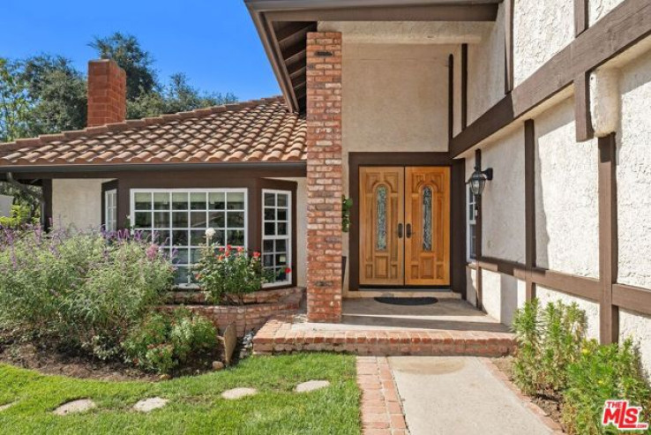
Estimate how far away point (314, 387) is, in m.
4.465
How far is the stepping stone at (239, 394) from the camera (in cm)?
438.3
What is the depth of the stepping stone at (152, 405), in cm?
421.5
